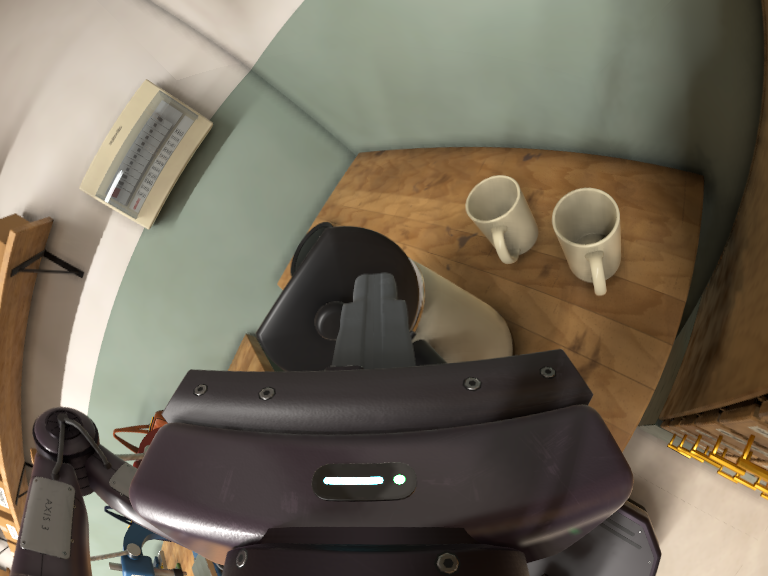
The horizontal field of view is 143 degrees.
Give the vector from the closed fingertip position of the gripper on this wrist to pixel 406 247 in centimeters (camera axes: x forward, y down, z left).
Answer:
(42.5, -7.9, -4.8)

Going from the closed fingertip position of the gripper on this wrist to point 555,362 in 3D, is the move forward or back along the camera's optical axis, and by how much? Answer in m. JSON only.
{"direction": "back", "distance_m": 0.092}

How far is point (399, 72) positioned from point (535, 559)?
0.631 meters

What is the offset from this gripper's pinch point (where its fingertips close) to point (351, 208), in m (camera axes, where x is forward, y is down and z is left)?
(0.633, -0.213, 0.082)

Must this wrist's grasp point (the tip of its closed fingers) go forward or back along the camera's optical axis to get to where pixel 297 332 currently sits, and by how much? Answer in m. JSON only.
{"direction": "forward", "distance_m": 0.025}

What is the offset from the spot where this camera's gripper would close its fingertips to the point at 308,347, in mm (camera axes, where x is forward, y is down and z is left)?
(32, 38, 46)

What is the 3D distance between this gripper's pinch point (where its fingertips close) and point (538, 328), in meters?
0.285

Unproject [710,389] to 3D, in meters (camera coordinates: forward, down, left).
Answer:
(0.185, 0.112, -0.359)

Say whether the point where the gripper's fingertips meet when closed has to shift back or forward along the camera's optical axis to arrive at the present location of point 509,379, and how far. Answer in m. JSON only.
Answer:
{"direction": "back", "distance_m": 0.095}

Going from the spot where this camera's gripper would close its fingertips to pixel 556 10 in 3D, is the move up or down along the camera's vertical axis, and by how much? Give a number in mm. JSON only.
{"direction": "up", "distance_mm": 314}

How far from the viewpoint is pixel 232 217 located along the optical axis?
0.803 meters

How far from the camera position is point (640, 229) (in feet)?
0.988

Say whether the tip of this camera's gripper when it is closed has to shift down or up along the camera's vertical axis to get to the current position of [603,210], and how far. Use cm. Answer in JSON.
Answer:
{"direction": "up", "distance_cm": 9.3}

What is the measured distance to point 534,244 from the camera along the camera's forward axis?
0.409 m

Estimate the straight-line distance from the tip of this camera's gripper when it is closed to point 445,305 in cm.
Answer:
12.2

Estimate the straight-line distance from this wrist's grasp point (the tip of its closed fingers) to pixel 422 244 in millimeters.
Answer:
414

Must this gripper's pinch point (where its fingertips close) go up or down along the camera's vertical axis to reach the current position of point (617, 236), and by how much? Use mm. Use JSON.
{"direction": "up", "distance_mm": 56}

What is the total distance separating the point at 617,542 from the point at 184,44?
1834 mm

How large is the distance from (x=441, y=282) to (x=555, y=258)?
0.207 m

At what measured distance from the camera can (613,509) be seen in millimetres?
37
